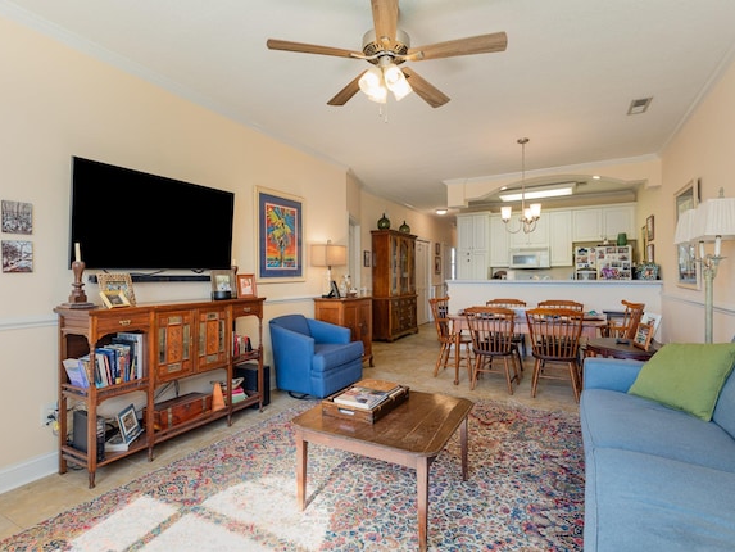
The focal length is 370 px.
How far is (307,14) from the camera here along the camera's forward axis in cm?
221

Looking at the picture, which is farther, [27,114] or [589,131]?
[589,131]

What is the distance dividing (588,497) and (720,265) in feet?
8.66

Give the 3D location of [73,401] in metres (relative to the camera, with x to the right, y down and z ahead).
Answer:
(-1.92, 0.82, 2.47)

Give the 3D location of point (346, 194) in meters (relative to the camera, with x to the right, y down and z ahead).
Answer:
(-0.30, -1.19, 5.46)

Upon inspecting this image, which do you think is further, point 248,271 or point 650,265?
point 650,265

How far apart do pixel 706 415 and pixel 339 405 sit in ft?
5.94

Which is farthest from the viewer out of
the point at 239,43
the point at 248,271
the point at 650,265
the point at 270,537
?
the point at 650,265

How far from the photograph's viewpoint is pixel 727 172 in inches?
105

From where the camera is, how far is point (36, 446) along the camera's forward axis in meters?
2.31

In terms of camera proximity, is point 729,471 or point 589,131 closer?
point 729,471

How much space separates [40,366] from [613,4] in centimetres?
401

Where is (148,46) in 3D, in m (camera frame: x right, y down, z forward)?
(-1.48, -1.55, 2.55)

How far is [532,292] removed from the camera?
5403mm

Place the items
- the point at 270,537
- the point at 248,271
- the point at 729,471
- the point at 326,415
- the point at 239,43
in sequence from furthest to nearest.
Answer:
the point at 248,271
the point at 239,43
the point at 326,415
the point at 270,537
the point at 729,471

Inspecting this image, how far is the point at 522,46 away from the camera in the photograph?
2475 millimetres

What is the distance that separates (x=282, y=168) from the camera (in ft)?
13.9

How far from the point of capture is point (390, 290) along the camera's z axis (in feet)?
22.3

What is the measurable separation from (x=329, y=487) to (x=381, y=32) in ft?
8.17

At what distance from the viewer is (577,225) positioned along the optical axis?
6.88 m

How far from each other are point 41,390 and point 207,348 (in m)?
0.95

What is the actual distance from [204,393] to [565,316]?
348 centimetres

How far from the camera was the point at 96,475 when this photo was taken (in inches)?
91.0
